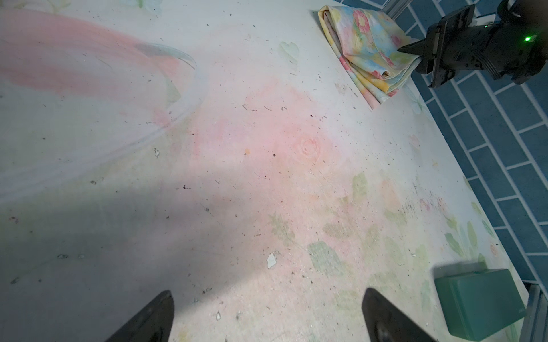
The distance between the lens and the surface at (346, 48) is 0.351 m.
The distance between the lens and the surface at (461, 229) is 0.379 m.
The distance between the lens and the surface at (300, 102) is 0.268 m.
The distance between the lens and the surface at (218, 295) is 0.153 m.
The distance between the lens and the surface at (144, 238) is 0.142 m.
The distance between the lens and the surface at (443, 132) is 0.507 m.
